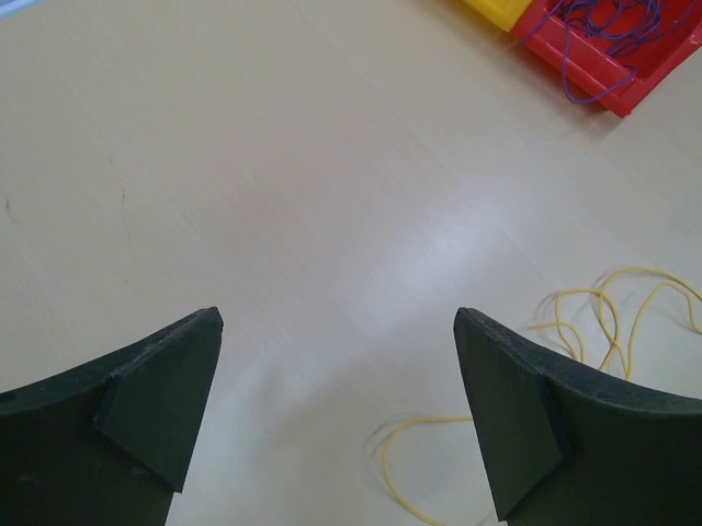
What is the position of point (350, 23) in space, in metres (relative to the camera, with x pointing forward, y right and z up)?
(0.386, -0.003, 0.222)

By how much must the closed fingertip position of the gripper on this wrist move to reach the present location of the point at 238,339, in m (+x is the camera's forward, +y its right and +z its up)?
(0.148, -0.074, -0.032)

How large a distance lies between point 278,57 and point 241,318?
227 millimetres

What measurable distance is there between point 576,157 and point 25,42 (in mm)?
469

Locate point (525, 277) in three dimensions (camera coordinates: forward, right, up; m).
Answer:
(0.331, 0.133, -0.007)

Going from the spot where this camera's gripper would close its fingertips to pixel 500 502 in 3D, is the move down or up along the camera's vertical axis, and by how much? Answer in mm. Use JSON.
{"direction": "down", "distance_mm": 43}

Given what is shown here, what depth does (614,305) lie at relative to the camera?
0.331 metres

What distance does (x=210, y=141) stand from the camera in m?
0.338

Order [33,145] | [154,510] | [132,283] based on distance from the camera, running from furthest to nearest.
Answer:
[33,145], [132,283], [154,510]

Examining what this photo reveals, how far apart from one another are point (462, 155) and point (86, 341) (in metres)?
0.314

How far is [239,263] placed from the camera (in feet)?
1.025

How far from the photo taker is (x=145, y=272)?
30.4cm

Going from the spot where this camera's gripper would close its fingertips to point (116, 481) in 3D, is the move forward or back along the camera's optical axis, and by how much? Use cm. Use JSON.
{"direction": "back", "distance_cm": 6.4}

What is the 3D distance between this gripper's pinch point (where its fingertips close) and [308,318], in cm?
16.0

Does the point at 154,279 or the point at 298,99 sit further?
the point at 298,99

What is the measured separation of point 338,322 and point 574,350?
177 millimetres

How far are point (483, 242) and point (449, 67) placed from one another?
0.167 meters

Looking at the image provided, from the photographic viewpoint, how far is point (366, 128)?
0.355 m

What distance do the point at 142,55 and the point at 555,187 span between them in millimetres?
363

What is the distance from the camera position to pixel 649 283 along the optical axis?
339 millimetres

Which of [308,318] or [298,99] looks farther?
[298,99]

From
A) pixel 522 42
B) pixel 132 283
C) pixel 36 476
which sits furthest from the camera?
pixel 522 42

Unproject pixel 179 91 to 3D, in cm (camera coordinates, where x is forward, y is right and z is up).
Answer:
(34.9, -14.3, 14.6)

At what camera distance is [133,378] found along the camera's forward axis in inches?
3.61

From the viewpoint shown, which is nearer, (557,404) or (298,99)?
(557,404)

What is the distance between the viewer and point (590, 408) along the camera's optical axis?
6.7 cm

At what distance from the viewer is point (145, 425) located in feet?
0.320
